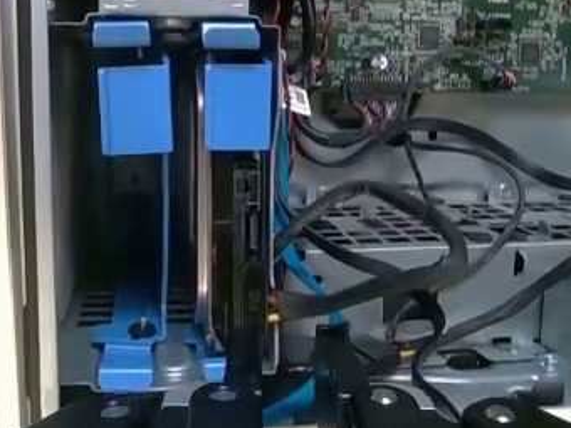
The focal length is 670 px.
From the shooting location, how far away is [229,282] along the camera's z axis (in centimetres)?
21.3

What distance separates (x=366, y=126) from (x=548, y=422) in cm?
24.3

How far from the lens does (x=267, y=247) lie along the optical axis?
0.213 metres

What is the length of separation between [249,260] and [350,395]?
0.301 ft

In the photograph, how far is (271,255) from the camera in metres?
0.214

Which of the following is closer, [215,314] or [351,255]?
[215,314]

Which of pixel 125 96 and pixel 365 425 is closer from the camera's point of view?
pixel 365 425

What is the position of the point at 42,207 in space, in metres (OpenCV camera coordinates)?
(-0.067, -0.002, 0.180)

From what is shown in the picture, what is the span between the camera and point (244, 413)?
0.369 ft

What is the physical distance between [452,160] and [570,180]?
0.197 ft

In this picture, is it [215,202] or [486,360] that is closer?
[215,202]

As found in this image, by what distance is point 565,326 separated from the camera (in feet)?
0.938

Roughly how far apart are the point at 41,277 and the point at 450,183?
0.256 metres

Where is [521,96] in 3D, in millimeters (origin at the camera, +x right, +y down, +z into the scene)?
(132, -67, 379)

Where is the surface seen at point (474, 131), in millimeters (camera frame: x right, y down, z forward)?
(104, -46, 372)

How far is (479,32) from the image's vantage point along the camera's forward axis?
35.3 cm

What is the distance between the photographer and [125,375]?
0.200 metres

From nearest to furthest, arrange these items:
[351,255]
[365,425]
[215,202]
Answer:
[365,425], [215,202], [351,255]

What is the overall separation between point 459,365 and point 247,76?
0.153 meters

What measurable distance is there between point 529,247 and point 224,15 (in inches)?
6.90

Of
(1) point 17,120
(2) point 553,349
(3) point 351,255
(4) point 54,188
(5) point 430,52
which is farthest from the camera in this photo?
(5) point 430,52

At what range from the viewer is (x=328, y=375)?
0.139 meters

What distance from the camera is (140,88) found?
191 mm
